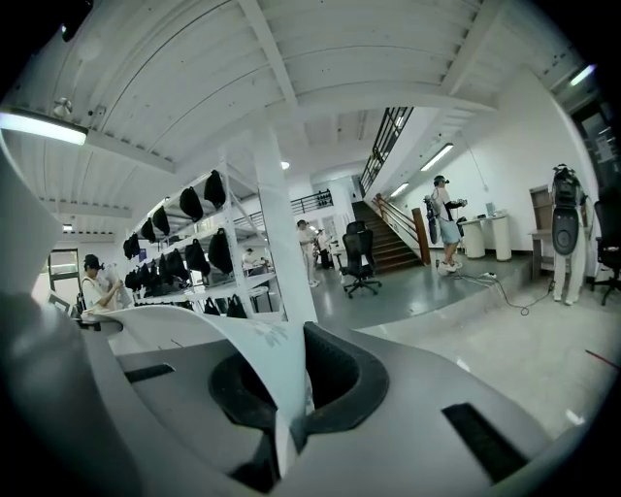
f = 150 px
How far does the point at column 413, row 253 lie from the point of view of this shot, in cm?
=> 303.1 cm
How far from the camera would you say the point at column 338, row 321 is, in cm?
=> 156.0 cm
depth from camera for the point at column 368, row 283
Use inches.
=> 92.3 in
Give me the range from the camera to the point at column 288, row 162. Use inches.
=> 211.5 in
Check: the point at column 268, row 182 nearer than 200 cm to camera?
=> yes
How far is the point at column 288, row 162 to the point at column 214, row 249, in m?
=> 5.808 m
